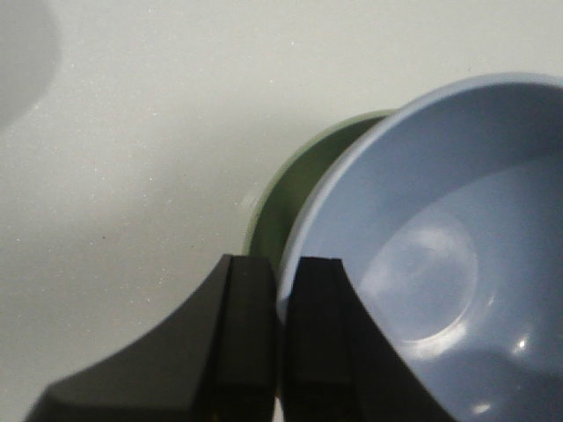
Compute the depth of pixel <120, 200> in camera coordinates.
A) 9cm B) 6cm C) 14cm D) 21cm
D
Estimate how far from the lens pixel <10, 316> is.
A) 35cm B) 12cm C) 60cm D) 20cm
D
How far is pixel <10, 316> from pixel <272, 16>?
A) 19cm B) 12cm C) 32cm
A
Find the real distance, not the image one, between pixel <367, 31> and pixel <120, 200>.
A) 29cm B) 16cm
B
